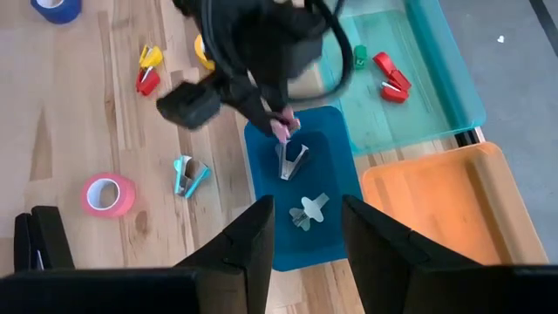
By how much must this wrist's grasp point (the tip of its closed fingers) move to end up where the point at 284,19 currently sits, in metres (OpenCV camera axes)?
(-0.010, -0.119, 0.095)

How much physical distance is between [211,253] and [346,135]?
309 millimetres

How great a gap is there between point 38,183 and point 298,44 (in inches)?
16.85

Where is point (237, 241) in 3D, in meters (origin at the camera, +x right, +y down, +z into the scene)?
(-0.011, 0.020, 0.069)

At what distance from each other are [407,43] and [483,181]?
24.6 centimetres

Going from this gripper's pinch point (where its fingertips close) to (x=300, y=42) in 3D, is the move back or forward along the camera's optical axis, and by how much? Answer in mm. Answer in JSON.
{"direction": "forward", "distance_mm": 90}

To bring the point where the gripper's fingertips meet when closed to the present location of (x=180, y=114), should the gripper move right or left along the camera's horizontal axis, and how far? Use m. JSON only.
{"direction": "left", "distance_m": 0.088}

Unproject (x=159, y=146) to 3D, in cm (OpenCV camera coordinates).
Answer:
(-18.3, -1.7, 41.6)

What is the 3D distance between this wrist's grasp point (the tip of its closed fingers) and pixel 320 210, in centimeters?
29.4

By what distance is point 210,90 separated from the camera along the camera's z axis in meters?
0.223

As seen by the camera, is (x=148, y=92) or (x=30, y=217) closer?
(x=30, y=217)

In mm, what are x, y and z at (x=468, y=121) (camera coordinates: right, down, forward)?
(255, -49, 387)

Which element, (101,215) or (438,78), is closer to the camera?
(101,215)

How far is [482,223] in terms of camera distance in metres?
0.393

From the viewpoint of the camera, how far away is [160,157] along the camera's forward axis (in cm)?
41.1

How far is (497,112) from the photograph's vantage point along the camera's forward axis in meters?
1.373

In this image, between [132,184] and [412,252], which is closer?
[412,252]

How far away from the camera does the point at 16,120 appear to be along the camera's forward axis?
1.379ft

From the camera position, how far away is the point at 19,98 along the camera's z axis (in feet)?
1.408

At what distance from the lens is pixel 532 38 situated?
4.899 ft

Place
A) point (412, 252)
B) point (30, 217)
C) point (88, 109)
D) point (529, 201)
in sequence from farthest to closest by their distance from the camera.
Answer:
point (529, 201) > point (88, 109) > point (30, 217) > point (412, 252)

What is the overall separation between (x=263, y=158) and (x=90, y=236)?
0.260 m

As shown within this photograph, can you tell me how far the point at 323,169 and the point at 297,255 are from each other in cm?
12.4

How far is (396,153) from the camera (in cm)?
42.2

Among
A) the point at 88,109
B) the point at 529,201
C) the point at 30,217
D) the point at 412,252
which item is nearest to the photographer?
the point at 412,252

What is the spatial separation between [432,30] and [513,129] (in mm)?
1277

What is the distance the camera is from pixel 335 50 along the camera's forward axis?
18.14 inches
